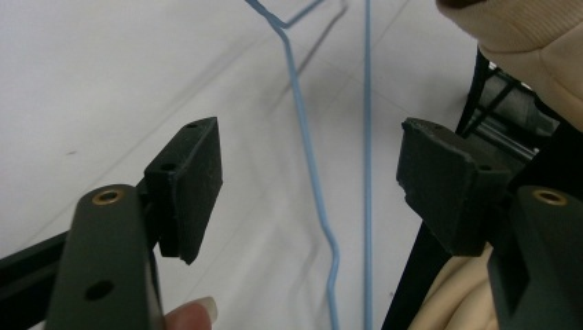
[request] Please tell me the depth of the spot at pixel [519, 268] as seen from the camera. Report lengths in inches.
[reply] ~2.7 inches
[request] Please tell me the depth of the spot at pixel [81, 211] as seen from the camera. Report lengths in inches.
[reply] ~2.7 inches
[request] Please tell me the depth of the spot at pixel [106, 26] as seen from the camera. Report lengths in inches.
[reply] ~9.9 inches
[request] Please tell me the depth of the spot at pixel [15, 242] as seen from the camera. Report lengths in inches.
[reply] ~6.6 inches
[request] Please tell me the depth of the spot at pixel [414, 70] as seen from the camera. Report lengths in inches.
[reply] ~12.0 inches
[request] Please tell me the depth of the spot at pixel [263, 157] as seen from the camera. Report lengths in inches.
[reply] ~8.8 inches
